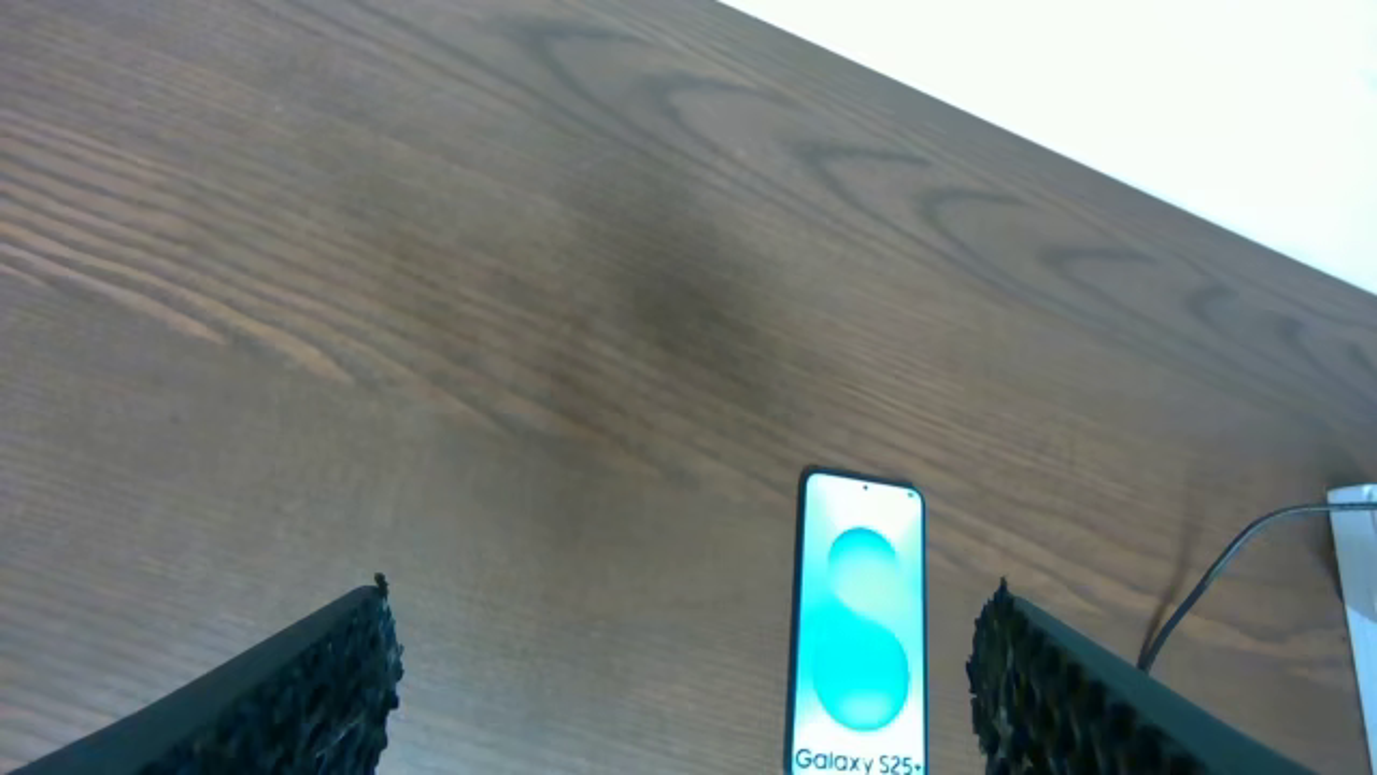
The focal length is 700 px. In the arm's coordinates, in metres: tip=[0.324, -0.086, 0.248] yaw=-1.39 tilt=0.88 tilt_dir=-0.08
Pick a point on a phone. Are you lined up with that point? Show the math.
Phone: at (857, 653)
Where the gripper would land, going straight down: (524, 657)
Error right in the picture ~ 0.168 m
Error up in the picture ~ 0.005 m
Picture right, in the arm's axes = (cos(yaw), sin(yaw)) = (cos(-1.39), sin(-1.39)) = (0.180, -0.984)
Picture up, in the arm's axes = (-sin(yaw), cos(yaw)) = (0.984, 0.180)
Move = error right * picture right + error up * picture up = 0.168 * (0.180, -0.984) + 0.005 * (0.984, 0.180) = (0.035, -0.164) m
Target = tip + move = (0.324, -0.086) + (0.035, -0.164) = (0.359, -0.250) m
Distance to move = sqrt(0.035**2 + (-0.164)**2) = 0.168 m
Lined up (within 0.02 m)? 0.168 >= 0.02, so no
